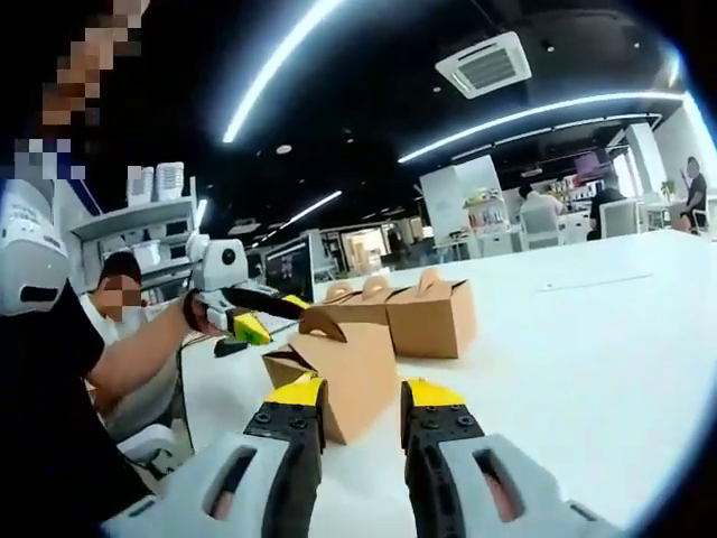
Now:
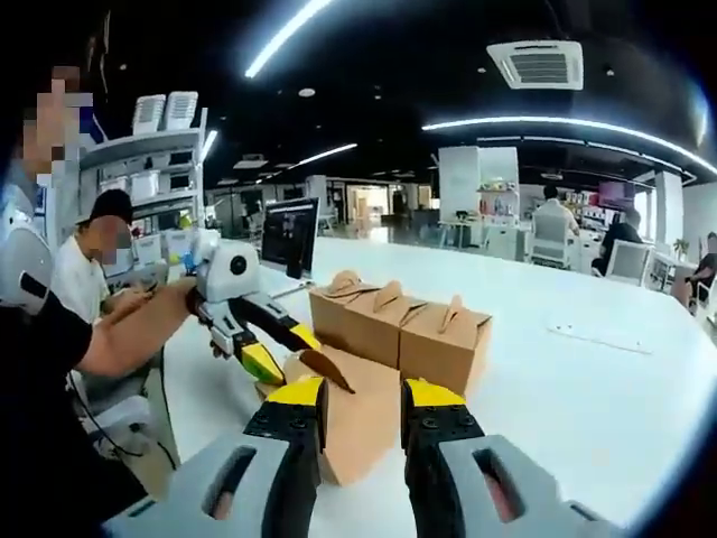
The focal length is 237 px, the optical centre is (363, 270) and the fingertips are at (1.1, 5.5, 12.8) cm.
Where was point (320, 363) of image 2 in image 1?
[315, 321]
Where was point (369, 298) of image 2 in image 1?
[358, 296]
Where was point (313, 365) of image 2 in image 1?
[308, 326]
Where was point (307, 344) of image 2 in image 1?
[300, 307]
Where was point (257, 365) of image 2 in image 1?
[247, 331]
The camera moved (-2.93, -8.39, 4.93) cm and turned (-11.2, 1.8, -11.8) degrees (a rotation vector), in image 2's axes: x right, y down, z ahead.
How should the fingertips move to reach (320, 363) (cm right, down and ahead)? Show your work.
In image 1: (315, 321)
Lens distortion: small
Corrected for the turn = (315, 321) rotated by (11.2, -1.8, 11.8) degrees = (304, 263)
Parallax in y = 263 - 363 = -100 px
Pixels from centre = 263 - 270 = -7 px
Depth = (focal length * move down - pixels from centre * move ahead) / parallax = (237 * (-8.39) - (-7) * 4.93) / (-100) = (-1988.43 - (-34.51)) / (-100) = -1953.92 / (-100) = 19.5 cm
Right of the camera ~ -3.8 cm
Down from the camera ~ 8.3 cm
Offset = (right, down, depth) - fingertips = (-3.8, 8.3, 19.5) - (1.1, 5.5, 12.8) = (-4.9, 2.8, 6.7) cm
Between the fingers? no
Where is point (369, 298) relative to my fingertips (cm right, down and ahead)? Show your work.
In image 1: (358, 296)
Lens distortion: small
Corrected for the turn = (358, 296) rotated by (11.2, -1.8, 11.8) degrees = (350, 248)
Parallax in y = 248 - 298 = -50 px
Pixels from centre = 248 - 270 = -22 px
Depth = (focal length * move down - pixels from centre * move ahead) / parallax = (237 * (-8.39) - (-22) * 4.93) / (-50) = (-1988.43 - (-108.46)) / (-50) = -1879.97 / (-50) = 37.6 cm
Right of the camera ~ 0.8 cm
Down from the camera ~ 4.5 cm
Offset = (right, down, depth) - fingertips = (0.8, 4.5, 37.6) - (1.1, 5.5, 12.8) = (-0.3, -1.0, 24.8) cm
Between the fingers? no
